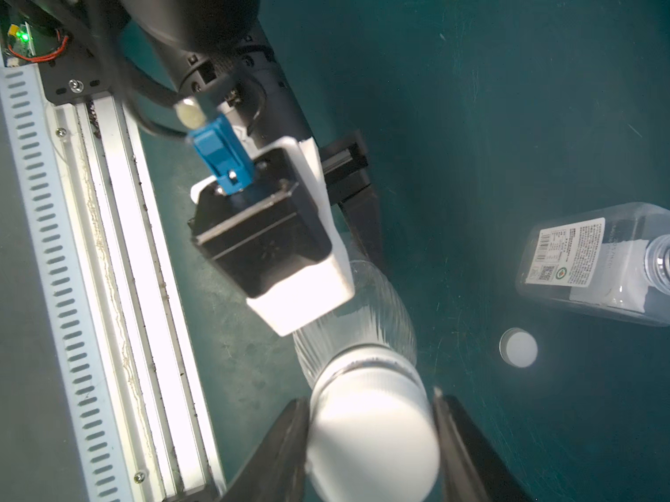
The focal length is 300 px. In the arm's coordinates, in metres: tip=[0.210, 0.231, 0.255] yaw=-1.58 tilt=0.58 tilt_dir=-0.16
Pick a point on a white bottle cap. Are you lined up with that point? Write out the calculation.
White bottle cap: at (371, 440)
Spot straight below the gripper: (381, 419)
Offset right in the picture: about -0.004 m
Offset up in the picture: about -0.001 m
Picture right, in the arm's axes = (cos(yaw), sin(yaw)) = (cos(-1.58), sin(-1.58)) = (-0.009, -1.000)
Picture up, in the arm's axes = (-sin(yaw), cos(yaw)) = (1.000, -0.009)
Move = offset right * picture right + offset up * picture up = -0.004 * (-0.009, -1.000) + (-0.001) * (1.000, -0.009) = (-0.001, 0.004) m
New position = tip + move = (0.210, 0.231) + (-0.001, 0.004) = (0.209, 0.235) m
Distance to move = sqrt((-0.001)^2 + 0.004^2) = 0.004 m
Lined up (within 0.02 m)? 0.004 < 0.02, so yes
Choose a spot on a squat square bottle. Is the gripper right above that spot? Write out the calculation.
Squat square bottle: at (605, 266)
Spot straight below the gripper: (381, 419)
Offset right in the picture: about 0.199 m
Offset up in the picture: about 0.054 m
Picture right, in the arm's axes = (cos(yaw), sin(yaw)) = (cos(-1.58), sin(-1.58)) = (-0.009, -1.000)
Picture up, in the arm's axes = (-sin(yaw), cos(yaw)) = (1.000, -0.009)
Move = offset right * picture right + offset up * picture up = 0.199 * (-0.009, -1.000) + 0.054 * (1.000, -0.009) = (0.052, -0.199) m
New position = tip + move = (0.210, 0.231) + (0.052, -0.199) = (0.262, 0.032) m
Distance to move = sqrt(0.052^2 + (-0.199)^2) = 0.206 m
Lined up (within 0.02 m)? 0.206 >= 0.02, so no
